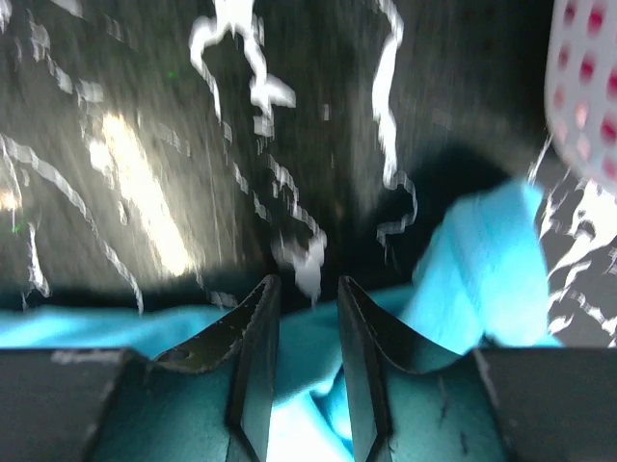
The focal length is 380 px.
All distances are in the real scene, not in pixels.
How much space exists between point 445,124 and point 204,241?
95 millimetres

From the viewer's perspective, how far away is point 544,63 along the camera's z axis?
0.404 feet

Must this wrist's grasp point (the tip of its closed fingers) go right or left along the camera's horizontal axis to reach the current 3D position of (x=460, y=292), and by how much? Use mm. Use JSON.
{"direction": "right", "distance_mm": 47}

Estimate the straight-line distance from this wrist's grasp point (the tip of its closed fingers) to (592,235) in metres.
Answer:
0.13

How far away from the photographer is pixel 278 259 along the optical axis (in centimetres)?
14.7

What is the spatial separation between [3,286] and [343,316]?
0.405 feet

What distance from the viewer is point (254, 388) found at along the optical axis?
0.08 metres

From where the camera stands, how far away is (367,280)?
16.0 centimetres

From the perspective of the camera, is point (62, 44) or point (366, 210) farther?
point (366, 210)

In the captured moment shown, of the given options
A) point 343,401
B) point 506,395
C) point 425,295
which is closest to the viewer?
point 506,395

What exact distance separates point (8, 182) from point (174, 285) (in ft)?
0.20

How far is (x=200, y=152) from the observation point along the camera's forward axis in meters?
0.12

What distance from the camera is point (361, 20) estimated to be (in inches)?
4.30

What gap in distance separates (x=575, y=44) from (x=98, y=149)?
13.9 cm

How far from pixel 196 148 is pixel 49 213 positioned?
2.14 inches

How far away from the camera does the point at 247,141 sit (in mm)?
122

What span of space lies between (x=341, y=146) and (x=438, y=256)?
0.158ft

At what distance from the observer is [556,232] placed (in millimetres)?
161

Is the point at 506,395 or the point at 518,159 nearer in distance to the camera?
the point at 506,395

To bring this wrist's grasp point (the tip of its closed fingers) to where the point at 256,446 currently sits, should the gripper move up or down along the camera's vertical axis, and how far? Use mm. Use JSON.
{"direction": "down", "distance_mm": 29}

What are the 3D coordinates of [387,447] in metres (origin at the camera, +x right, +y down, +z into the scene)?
(0.013, 0.038, 0.066)

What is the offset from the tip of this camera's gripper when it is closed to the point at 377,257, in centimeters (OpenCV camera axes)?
(2.8, -1.0, 0.5)

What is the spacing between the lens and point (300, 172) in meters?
0.13

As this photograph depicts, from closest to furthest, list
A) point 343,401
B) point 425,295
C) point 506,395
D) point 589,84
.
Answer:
point 506,395
point 589,84
point 425,295
point 343,401

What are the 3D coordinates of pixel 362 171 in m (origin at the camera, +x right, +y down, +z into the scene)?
(0.018, -0.022, 0.134)

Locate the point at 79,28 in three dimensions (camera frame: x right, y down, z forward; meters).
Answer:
(-0.063, -0.056, 0.100)
